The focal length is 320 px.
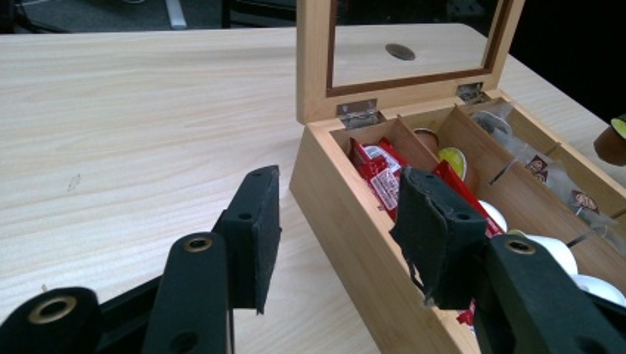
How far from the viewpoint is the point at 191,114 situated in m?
0.31

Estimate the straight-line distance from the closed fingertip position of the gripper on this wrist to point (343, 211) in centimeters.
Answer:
9.8

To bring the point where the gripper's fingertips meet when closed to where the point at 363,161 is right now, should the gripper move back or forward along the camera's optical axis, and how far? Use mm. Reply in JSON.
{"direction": "forward", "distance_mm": 119}

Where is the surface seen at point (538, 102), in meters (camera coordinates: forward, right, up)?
(0.491, 0.348, 0.116)

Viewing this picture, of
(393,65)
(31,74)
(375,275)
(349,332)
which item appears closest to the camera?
(375,275)

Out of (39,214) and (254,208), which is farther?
(39,214)

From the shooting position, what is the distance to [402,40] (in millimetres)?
261

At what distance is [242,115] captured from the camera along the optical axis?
1.071ft

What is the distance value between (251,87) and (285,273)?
0.719 ft

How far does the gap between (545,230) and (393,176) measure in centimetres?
13.9

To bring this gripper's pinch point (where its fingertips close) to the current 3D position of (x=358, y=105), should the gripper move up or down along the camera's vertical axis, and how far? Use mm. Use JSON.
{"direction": "up", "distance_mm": 62}

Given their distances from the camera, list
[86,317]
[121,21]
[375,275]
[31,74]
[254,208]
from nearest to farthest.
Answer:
[86,317] < [254,208] < [375,275] < [31,74] < [121,21]

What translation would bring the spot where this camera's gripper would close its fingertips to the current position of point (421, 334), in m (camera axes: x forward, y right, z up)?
(0.054, 0.047, -0.075)

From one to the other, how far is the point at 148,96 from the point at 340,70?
0.20 meters

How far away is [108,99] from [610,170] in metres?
0.59

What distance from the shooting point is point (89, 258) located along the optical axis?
20.7 centimetres

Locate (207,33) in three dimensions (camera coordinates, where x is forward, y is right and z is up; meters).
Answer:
(0.415, -0.138, 0.188)

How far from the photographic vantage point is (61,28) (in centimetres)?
136.0

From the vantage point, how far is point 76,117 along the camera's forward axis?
0.915ft

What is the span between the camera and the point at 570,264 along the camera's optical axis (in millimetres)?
214

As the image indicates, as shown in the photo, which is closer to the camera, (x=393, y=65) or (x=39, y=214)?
(x=39, y=214)

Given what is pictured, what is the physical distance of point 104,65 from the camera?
330mm

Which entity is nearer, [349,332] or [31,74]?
[349,332]

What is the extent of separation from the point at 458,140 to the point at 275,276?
0.20m

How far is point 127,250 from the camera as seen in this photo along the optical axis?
216mm

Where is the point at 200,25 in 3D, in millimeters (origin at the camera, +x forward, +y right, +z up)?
(1628, -578, 774)

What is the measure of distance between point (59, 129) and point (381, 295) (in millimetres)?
288
